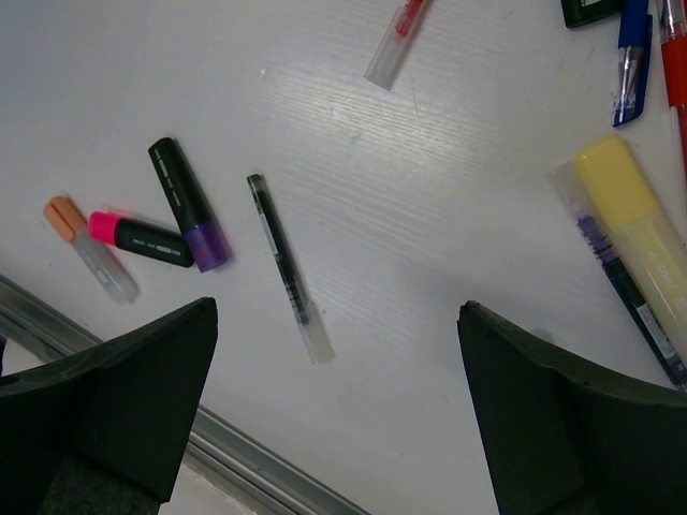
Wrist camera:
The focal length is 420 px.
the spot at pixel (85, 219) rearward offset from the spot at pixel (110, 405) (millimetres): 297
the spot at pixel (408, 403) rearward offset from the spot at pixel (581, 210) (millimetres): 66
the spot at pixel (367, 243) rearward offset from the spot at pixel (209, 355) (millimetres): 131
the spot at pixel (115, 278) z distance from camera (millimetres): 369
